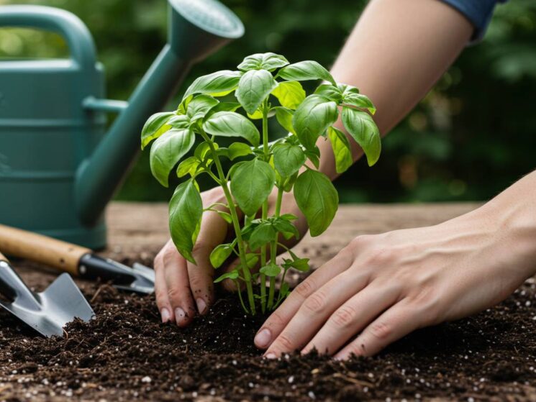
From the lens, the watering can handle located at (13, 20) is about 127.1 centimeters away.
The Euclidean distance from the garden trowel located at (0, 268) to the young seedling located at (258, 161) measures 32.1 centimeters.
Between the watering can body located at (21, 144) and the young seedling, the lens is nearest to the young seedling.
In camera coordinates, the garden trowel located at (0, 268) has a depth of 104.8 centimeters.
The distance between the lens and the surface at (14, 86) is 123.6 centimeters.
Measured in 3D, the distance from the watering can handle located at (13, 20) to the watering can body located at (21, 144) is 14.2 centimeters.
